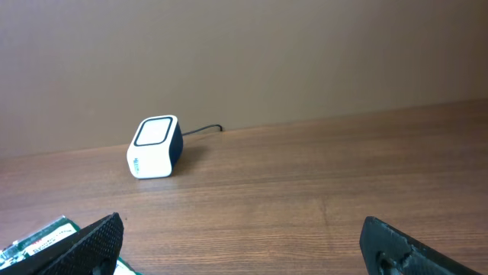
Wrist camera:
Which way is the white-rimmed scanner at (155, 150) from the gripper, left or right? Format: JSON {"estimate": "left"}
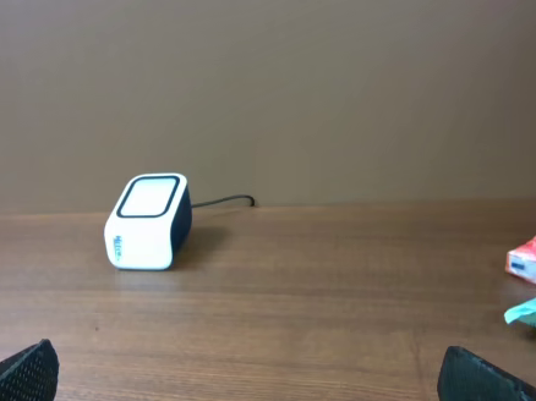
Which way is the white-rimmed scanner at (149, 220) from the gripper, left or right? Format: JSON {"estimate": "left"}
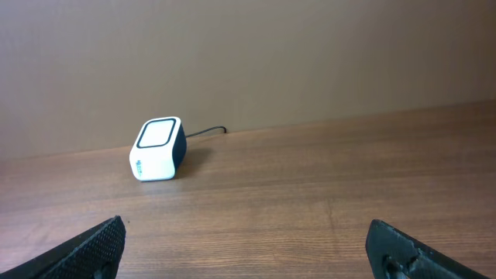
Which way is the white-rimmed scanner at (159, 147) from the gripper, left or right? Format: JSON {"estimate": "left"}
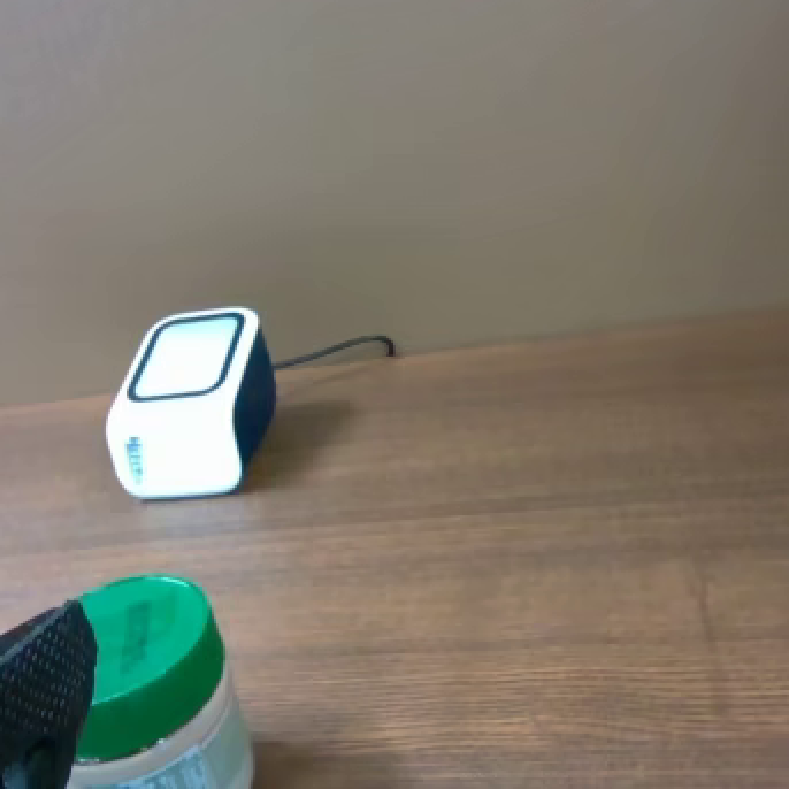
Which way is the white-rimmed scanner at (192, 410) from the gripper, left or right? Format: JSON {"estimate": "left"}
